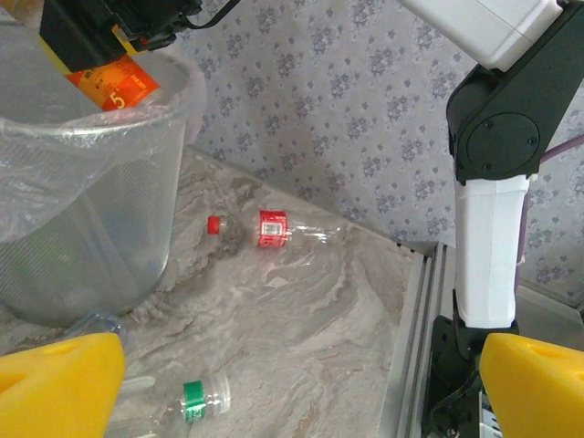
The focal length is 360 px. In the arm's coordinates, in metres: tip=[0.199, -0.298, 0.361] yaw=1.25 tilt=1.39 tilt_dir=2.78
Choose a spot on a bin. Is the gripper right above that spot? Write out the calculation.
Bin: pixel (83, 228)
Spot straight below the gripper: below the image
Gap right in the image ≈ -0.174 m
Gap up in the image ≈ 0.210 m
Image right, in the arm's axes = (cos(yaw), sin(yaw)) = (cos(1.25), sin(1.25)) = (0.315, 0.949)
Image up, in the arm's axes = (-sin(yaw), cos(yaw)) = (-0.949, 0.315)
Move = gap right × image right + gap up × image up = -0.174 × (0.315, 0.949) + 0.210 × (-0.949, 0.315) = (-0.254, -0.099) m
Goal = tip + move = (0.199, -0.298) + (-0.254, -0.099) = (-0.055, -0.397) m
Distance to move = √((-0.254)² + (-0.099)²) = 0.273 m
Lined up (within 0.02 m)? 0.273 ≥ 0.02, so no
